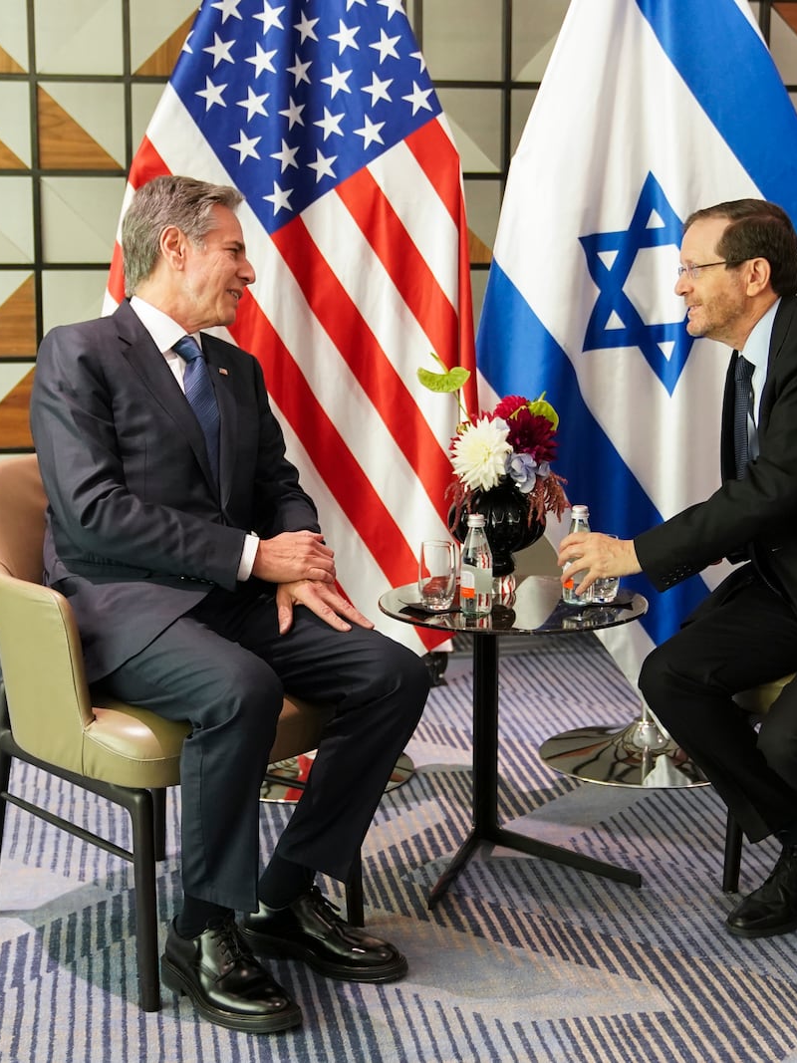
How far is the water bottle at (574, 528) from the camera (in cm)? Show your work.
Edges: (578, 504), (574, 605)
True span ≈ 21.9 cm
Apparent span = √((578 - 574)² + (605 - 504)²) = 101 px
Focal length ≈ 1390 px
Depth = focal length × true span / apparent span = 1390 × 21.9 / 101 = 301.4 cm
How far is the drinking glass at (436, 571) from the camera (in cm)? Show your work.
Edges: (441, 540), (437, 612)
True span ≈ 15.4 cm
Apparent span = √((441 - 437)² + (612 - 540)²) = 72 px
Depth = focal length × true span / apparent span = 1390 × 15.4 / 72 = 297.3 cm
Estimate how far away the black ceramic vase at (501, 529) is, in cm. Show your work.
Edges: (451, 510), (514, 571)
True span ≈ 19.2 cm
Apparent span = √((514 - 451)² + (571 - 510)²) = 88 px
Depth = focal length × true span / apparent span = 1390 × 19.2 / 88 = 303.3 cm
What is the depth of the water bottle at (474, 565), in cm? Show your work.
Edges: (476, 513), (476, 617)
True span ≈ 22.3 cm
Apparent span = 617 - 513 = 104 px
Depth = focal length × true span / apparent span = 1390 × 22.3 / 104 = 298.0 cm
